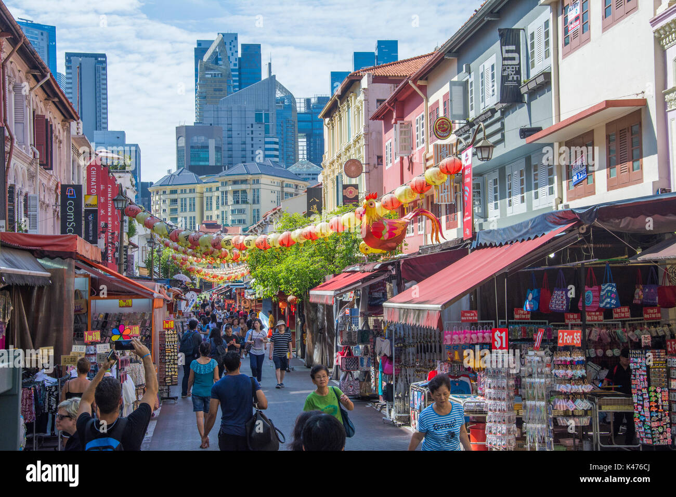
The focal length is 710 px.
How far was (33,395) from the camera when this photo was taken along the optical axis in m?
10.9

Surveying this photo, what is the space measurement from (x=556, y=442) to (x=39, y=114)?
22893 mm

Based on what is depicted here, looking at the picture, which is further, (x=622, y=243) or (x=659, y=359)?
(x=622, y=243)

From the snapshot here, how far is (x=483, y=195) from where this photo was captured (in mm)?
23156

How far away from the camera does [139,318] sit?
18969mm

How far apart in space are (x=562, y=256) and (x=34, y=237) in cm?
980

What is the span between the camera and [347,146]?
43750 millimetres

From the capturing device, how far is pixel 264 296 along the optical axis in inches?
1225

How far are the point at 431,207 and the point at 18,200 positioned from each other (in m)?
14.5

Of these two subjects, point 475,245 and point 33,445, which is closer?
point 33,445

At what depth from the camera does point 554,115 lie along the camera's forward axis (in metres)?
17.8

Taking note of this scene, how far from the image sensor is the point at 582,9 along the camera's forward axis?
55.1 ft

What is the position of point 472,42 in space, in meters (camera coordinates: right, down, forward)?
(4.41, -6.74, 23.41)

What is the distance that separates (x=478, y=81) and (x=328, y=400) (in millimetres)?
17159

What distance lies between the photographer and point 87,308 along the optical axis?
1686 centimetres

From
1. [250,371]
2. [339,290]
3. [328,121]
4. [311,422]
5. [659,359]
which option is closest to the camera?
[311,422]

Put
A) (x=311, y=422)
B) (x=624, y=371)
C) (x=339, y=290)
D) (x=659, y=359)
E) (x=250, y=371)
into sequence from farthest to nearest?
(x=250, y=371) → (x=339, y=290) → (x=624, y=371) → (x=659, y=359) → (x=311, y=422)

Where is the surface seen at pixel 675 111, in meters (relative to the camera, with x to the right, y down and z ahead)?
(6.43, -2.61, 13.60)

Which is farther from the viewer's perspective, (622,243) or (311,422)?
(622,243)

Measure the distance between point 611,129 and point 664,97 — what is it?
1.94 meters

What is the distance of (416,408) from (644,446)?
12.4 ft

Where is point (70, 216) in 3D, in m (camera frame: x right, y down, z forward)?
(-8.92, -1.08, 23.80)

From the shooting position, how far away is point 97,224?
958 inches
